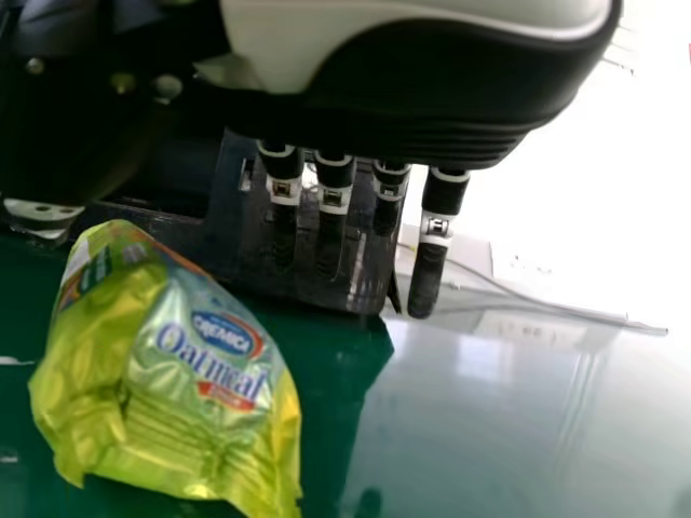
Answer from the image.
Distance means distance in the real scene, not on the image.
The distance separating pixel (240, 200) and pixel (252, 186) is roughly 1 inch.
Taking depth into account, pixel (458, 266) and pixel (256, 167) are 22 inches apart.
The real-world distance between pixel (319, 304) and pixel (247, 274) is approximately 2 inches.
